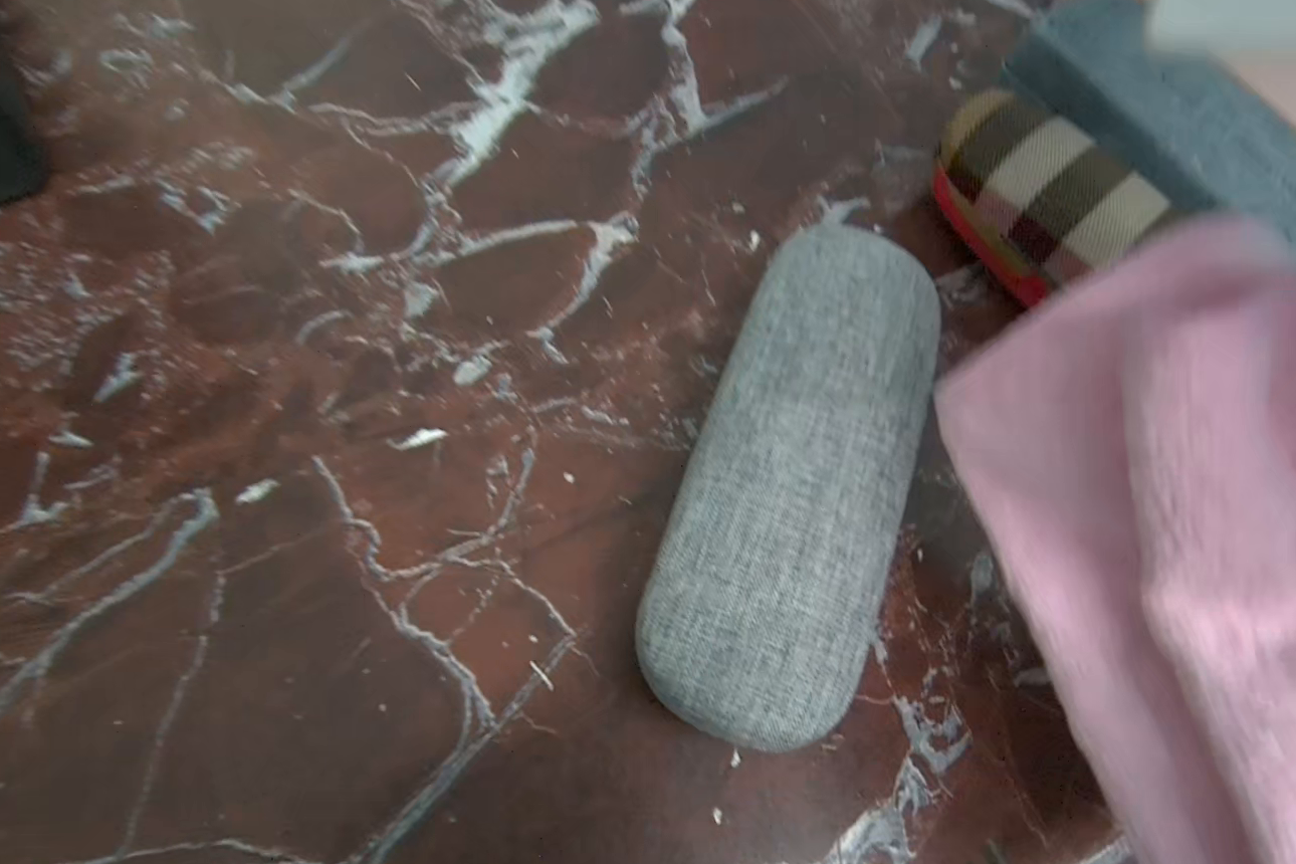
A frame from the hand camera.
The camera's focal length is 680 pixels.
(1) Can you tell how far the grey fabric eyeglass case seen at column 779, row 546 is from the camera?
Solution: About 18.0 centimetres.
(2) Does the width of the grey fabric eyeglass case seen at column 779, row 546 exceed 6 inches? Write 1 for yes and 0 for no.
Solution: 0
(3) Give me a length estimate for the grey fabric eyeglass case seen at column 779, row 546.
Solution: About 15.8 centimetres.
